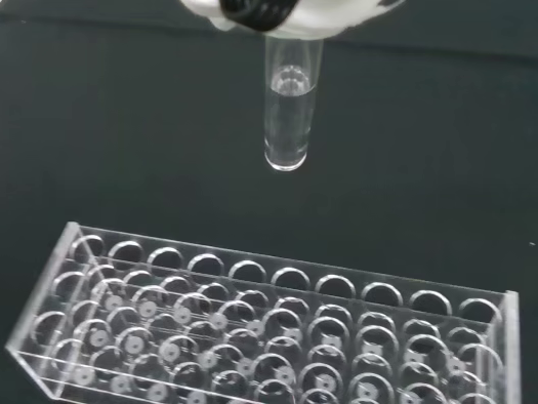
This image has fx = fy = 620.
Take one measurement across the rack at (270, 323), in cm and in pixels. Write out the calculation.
True size ≈ 25.8 cm
Edge pixels: (27, 305), (520, 383)
Apparent size = √((520 − 27)² + (383 − 305)²) = 499 px
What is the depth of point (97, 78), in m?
0.565
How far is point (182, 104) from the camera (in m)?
0.534
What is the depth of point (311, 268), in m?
0.409
